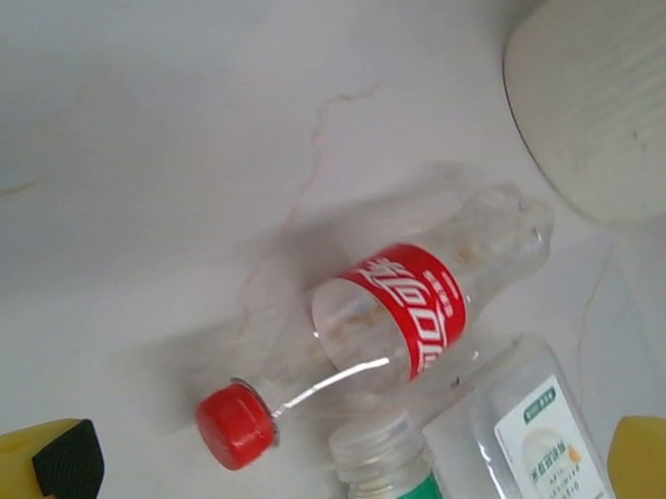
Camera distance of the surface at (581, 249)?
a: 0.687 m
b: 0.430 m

b

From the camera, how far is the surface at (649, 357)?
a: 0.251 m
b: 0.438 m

b

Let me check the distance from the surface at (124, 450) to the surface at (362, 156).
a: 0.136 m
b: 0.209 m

b

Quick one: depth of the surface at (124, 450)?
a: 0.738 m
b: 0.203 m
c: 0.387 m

b

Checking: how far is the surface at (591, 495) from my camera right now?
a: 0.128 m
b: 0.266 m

b

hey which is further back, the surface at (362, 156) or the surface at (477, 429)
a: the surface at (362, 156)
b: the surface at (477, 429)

a

